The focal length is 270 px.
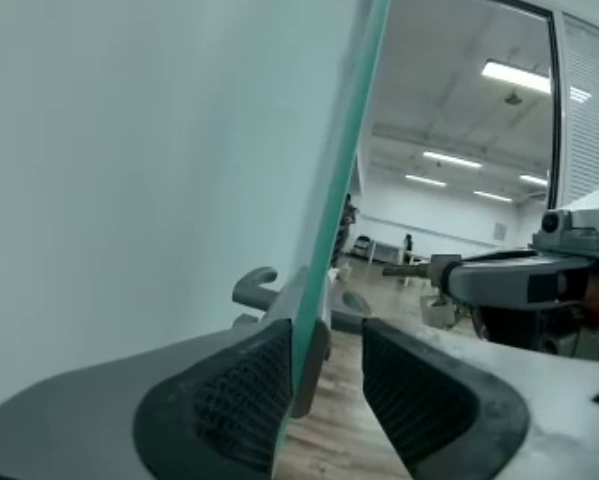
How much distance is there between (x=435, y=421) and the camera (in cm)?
6.3

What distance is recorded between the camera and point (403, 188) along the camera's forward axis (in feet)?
15.549

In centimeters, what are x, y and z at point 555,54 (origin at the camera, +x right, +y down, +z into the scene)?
(116.0, -79.8, 72.4)

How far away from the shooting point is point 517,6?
0.746 meters

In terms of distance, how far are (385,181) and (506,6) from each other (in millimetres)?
4083

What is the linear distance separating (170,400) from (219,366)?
17 mm

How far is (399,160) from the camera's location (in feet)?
15.379

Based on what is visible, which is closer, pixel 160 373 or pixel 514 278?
pixel 160 373

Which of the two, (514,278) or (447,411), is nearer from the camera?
(447,411)

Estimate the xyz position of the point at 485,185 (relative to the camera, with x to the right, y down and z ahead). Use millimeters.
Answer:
(3471, -925, 4287)

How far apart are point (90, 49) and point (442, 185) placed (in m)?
5.296

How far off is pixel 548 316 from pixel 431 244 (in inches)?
203.29

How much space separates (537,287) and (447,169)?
17.072 feet

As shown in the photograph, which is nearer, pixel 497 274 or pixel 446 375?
pixel 446 375

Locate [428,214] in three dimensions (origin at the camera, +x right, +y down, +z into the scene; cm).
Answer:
(239.1, -43.4, 467.4)

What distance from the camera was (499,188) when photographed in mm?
4203

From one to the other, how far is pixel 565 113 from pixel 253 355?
140.6cm

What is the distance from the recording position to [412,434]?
74mm

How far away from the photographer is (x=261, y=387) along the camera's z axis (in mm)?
96

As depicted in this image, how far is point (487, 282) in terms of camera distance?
6.16 inches

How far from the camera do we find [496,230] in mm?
4393
